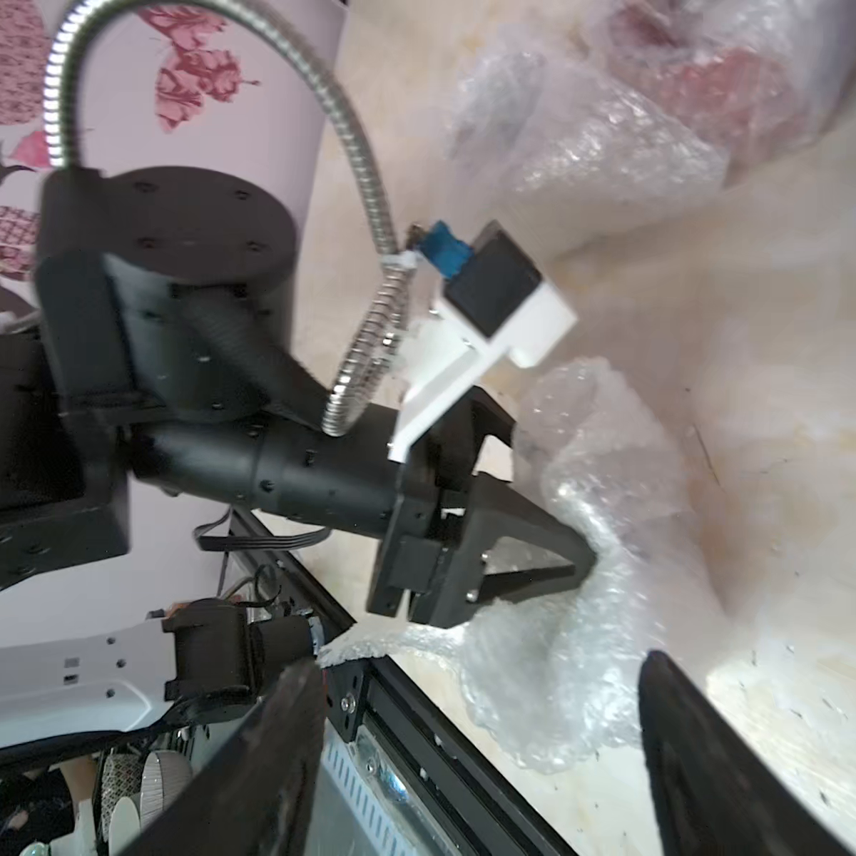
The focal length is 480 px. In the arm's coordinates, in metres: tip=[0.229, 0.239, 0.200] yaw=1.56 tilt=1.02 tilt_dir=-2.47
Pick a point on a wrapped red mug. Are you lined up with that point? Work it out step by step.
Wrapped red mug: at (709, 81)
Where the gripper would land if lowered vertically: (779, 609)
Offset right in the picture ≈ 0.027 m, ignoring height (the point only appears left of the landing spot because of the viewpoint)
Offset up in the picture ≈ 0.195 m
Picture right, in the arm's axes = (cos(yaw), sin(yaw)) = (cos(1.56), sin(1.56)) = (0.011, 1.000)
Picture up, in the arm's axes = (-sin(yaw), cos(yaw)) = (-1.000, 0.011)
Move = offset right × picture right + offset up × picture up = 0.027 × (0.011, 1.000) + 0.195 × (-1.000, 0.011) = (-0.195, 0.029) m
New position = tip + move = (0.229, 0.239) + (-0.195, 0.029) = (0.034, 0.268) m
Length of the move = √((-0.195)² + 0.029²) = 0.197 m
Lined up (within 0.02 m)? 0.197 ≥ 0.02, so no
